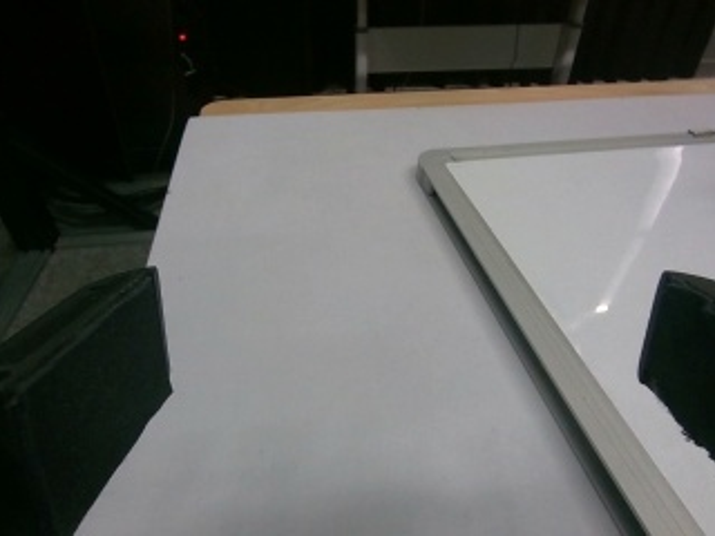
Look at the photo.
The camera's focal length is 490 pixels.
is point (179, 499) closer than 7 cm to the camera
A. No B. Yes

A

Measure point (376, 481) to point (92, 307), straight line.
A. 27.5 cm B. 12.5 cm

B

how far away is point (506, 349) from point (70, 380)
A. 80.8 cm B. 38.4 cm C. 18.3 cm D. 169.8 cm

C

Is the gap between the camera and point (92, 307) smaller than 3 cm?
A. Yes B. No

B

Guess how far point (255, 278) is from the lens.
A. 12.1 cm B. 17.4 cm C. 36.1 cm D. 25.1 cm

D

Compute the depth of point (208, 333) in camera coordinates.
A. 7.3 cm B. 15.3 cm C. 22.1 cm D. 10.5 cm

C

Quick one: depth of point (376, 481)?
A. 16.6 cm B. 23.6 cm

A

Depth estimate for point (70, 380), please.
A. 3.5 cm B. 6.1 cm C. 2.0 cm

B

